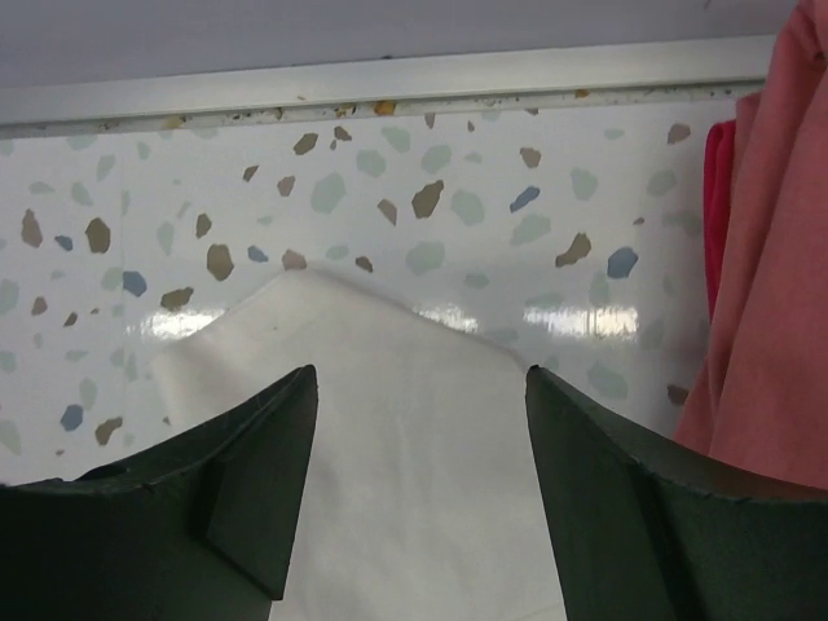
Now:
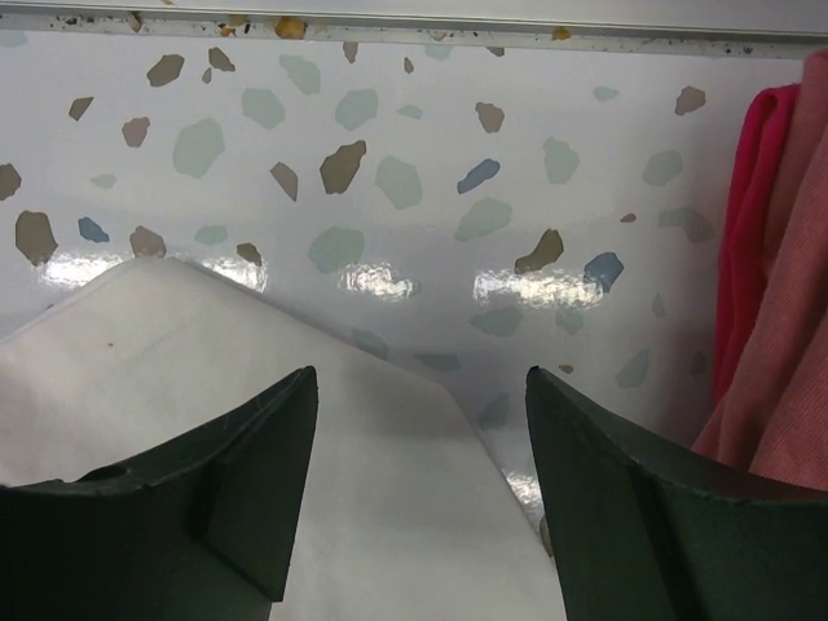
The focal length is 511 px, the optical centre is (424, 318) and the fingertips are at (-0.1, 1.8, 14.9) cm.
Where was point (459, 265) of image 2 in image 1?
[514, 263]
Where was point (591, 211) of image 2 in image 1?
[610, 218]
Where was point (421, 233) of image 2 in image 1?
[485, 242]
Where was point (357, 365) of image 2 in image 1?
[444, 339]
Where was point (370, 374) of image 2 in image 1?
[453, 345]
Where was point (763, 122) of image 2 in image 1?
[717, 146]
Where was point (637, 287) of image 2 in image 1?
[649, 272]
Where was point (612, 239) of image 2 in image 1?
[627, 238]
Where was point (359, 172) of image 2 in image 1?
[439, 202]
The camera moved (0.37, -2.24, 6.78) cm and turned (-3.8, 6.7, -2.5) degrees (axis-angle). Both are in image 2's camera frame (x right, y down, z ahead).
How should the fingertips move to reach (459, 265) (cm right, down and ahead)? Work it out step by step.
In image 1: (514, 263)
Lens distortion: small
Corrected for the turn = (514, 263) rotated by (3.8, -6.7, 2.5) degrees = (457, 232)
Disparity in y = 232 - 265 = -33 px
Pixels from centre = 232 - 318 = -86 px
Depth = (focal length · move down - pixels from centre · move ahead) / disparity = (511 · (-2.24) - (-86) · 6.78) / (-33) = (-1144.64 - (-583.08)) / (-33) = -561.56 / (-33) = 17.0 cm
Right of the camera = (x - centre x) · depth / focal length = (459 - 424) · 17.0 / 511 = 1.2 cm
Down from the camera = (y - centre y) · depth / focal length = (265 - 318) · 17.0 / 511 = -1.8 cm
From the fingertips = (right, down, depth) - fingertips = (1.2, -1.8, 17.0) - (-0.1, 1.8, 14.9) = (1.3, -3.6, 2.1) cm
If I closed now, would that point be between the fingertips? no
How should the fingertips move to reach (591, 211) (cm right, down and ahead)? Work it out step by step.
In image 1: (610, 218)
Lens distortion: small
Corrected for the turn = (610, 218) rotated by (3.8, -6.7, 2.5) degrees = (552, 193)
Disparity in x = 552 - 591 = -39 px
Pixels from centre = 552 - 424 = 128 px
Depth = (focal length · move right - pixels from centre · move ahead) / disparity = (511 · 0.37 - 128 · 6.78) / (-39) = (189.07 - 867.84) / (-39) = -678.77 / (-39) = 17.4 cm
Right of the camera = (x - centre x) · depth / focal length = (591 - 424) · 17.4 / 511 = 5.7 cm
Down from the camera = (y - centre y) · depth / focal length = (211 - 318) · 17.4 / 511 = -3.6 cm
From the fingertips = (right, down, depth) - fingertips = (5.7, -3.6, 17.4) - (-0.1, 1.8, 14.9) = (5.8, -5.4, 2.5) cm
If I closed now, would that point be between the fingertips? no
